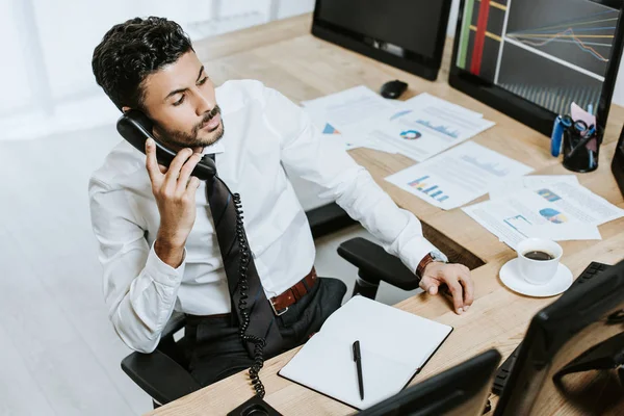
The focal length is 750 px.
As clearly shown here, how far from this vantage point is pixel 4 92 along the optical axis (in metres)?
4.05

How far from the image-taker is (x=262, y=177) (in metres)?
1.79

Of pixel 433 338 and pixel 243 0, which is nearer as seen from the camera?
pixel 433 338

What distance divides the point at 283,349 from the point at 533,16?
122 cm

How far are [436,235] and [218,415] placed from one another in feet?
2.56

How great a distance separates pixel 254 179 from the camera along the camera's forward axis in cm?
177

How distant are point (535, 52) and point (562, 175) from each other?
0.41 m

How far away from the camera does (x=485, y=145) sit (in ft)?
7.25

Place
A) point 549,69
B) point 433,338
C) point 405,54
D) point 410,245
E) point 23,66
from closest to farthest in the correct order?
point 433,338
point 410,245
point 549,69
point 405,54
point 23,66

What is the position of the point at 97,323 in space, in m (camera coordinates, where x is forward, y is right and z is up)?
(2.78, -0.80, -0.43)

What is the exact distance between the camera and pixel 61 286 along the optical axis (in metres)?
2.96

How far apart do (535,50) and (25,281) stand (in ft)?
6.92

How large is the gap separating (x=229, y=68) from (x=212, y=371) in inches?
51.9

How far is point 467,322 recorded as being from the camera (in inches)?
59.6

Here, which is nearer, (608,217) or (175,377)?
(175,377)

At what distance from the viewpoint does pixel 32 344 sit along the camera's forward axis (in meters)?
2.70

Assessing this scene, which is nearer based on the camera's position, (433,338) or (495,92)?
(433,338)

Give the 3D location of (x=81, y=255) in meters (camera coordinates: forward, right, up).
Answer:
(3.11, -0.96, -0.20)

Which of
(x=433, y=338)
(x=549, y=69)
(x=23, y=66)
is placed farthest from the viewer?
(x=23, y=66)

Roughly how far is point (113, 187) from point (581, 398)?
103 cm

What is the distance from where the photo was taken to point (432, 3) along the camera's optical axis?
245 centimetres

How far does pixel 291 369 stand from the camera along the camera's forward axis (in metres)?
1.41

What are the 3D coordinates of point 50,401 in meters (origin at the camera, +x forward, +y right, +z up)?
(2.47, -0.87, -0.64)
